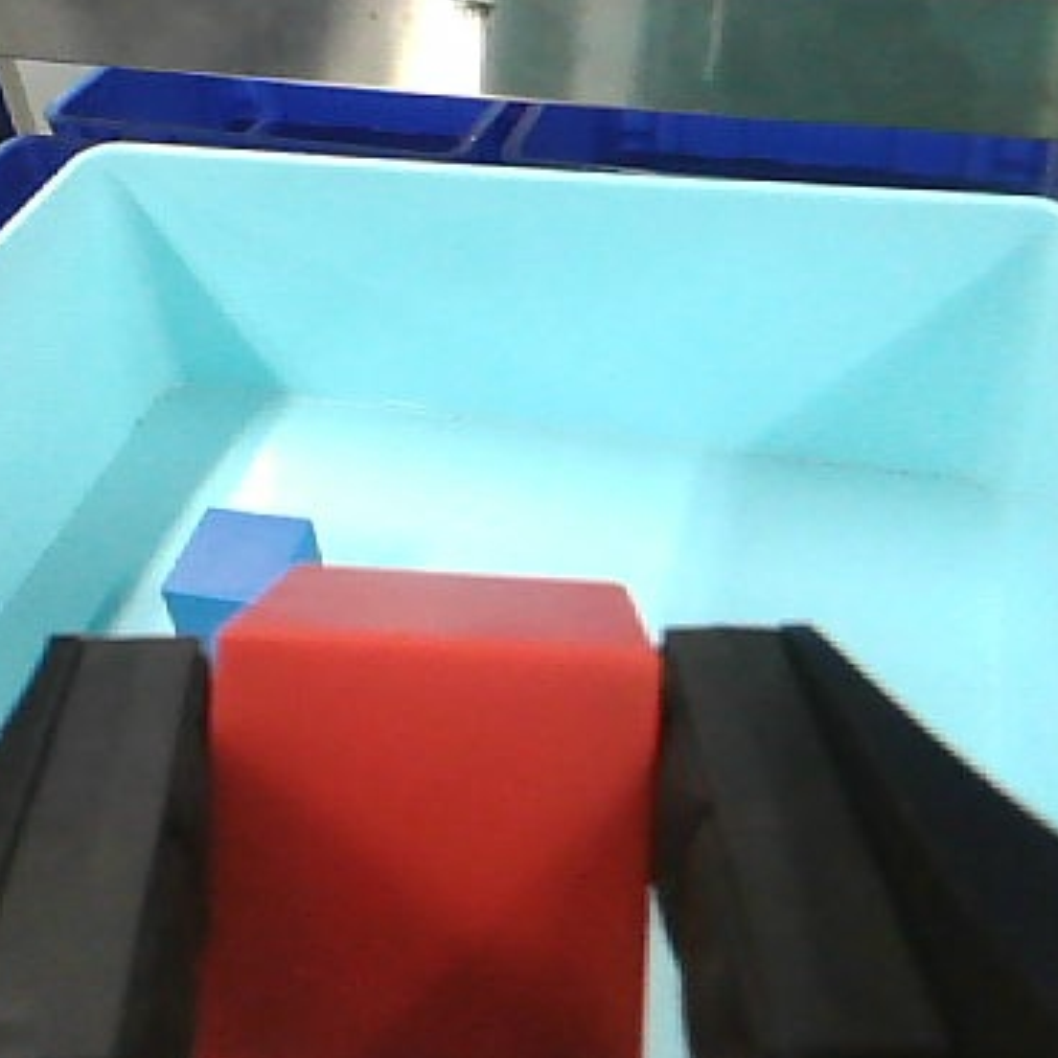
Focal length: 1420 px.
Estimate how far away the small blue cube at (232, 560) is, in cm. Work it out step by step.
True span ≈ 4.4 cm
Edges: (167, 611), (290, 517)
Apparent span = √((290 - 167)² + (611 - 517)²) = 155 px
Distance = focal length × true span / apparent span = 1420 × 4.4 / 155 = 40.3 cm
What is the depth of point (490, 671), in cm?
10.2
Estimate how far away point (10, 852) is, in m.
0.082
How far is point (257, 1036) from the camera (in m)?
0.110
